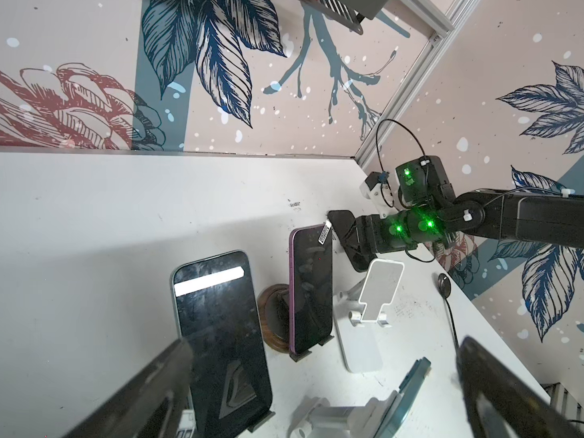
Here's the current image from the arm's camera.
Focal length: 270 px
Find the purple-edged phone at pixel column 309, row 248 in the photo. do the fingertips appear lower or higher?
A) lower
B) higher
A

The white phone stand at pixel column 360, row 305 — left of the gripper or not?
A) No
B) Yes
A

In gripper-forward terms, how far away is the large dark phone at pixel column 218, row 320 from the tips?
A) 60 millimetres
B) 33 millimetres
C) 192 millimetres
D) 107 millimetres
D

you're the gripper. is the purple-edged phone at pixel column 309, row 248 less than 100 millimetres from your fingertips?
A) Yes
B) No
B

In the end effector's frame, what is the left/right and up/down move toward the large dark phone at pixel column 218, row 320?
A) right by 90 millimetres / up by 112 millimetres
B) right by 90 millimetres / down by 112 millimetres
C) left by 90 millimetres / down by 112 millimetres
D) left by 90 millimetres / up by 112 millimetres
C

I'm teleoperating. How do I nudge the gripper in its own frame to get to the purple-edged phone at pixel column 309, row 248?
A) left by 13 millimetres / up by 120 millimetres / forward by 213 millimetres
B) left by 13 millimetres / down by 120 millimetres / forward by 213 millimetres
B

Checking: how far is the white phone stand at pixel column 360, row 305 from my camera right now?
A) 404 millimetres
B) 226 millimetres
A

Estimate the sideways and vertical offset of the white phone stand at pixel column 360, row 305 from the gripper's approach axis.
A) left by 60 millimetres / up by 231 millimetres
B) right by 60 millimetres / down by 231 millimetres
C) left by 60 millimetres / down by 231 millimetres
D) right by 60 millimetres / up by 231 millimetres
B

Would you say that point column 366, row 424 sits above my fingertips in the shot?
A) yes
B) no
B

